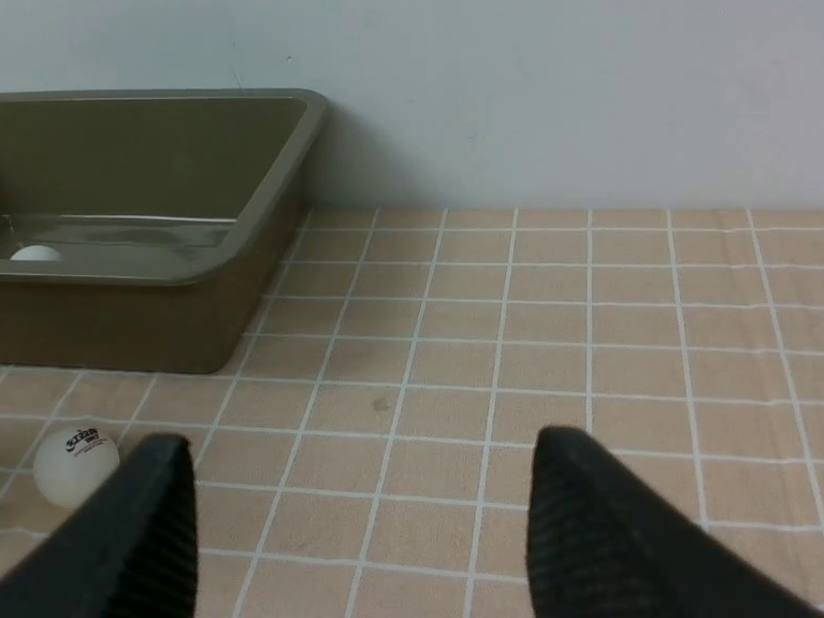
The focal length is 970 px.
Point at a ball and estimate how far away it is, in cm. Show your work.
Location: (74, 458)
Edge pixels: (41, 493), (100, 434)
Size in pixels = √((100 - 41)² + (493 - 434)²) = 83 px
Physical size ≈ 3.8 cm
Distance = focal length × physical size / size in pixels = 970 × 3.8 / 83 = 44.4 cm
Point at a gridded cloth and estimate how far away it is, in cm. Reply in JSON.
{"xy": [757, 342], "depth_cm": 51.9}
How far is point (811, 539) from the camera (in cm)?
41.0
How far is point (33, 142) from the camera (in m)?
0.714
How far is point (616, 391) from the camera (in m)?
0.502
